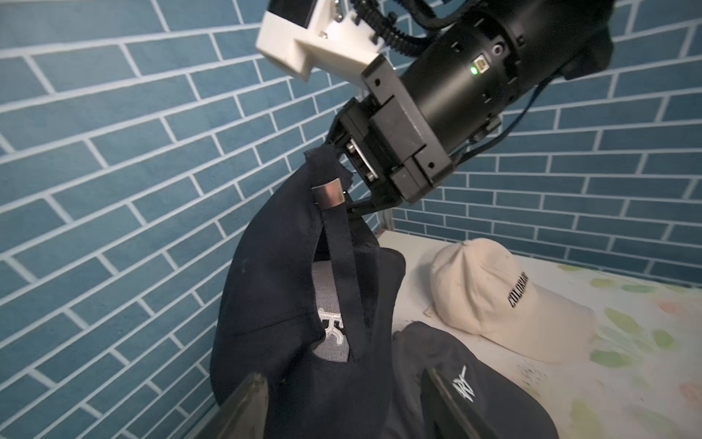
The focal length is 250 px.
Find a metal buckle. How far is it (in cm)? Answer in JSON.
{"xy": [329, 194], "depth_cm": 14.8}
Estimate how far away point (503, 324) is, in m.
0.440
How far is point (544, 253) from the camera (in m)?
0.611
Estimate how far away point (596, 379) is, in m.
0.365
